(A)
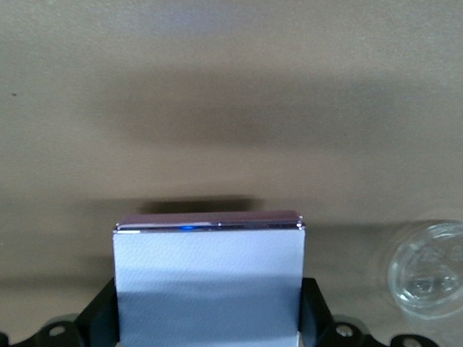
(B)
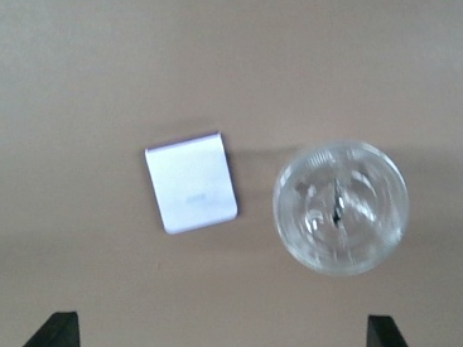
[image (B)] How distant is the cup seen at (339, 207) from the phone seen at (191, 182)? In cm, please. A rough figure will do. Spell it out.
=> Eighteen centimetres.
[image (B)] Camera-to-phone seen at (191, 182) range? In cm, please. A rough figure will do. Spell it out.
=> Forty-nine centimetres.
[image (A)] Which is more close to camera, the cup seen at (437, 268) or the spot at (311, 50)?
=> The spot at (311, 50).
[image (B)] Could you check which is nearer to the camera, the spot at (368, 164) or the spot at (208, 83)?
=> The spot at (368, 164).
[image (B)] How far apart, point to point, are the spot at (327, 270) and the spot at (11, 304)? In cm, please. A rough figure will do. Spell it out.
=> Thirty-four centimetres.
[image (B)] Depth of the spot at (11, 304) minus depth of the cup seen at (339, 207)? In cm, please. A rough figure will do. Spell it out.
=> Seventeen centimetres.
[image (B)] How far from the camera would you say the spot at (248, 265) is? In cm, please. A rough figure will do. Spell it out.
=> Fifty-one centimetres.
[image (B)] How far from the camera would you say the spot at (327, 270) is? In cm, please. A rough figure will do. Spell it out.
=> Thirty-six centimetres.
